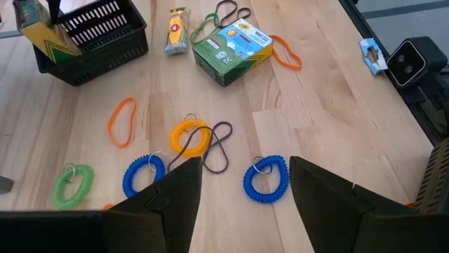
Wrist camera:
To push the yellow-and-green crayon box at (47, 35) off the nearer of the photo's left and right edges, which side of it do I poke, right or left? right
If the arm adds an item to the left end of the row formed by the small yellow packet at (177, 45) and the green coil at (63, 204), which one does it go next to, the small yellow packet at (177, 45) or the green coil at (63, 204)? the green coil
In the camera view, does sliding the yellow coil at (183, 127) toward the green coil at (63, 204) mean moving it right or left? left
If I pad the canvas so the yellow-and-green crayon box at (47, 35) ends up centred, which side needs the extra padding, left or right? left
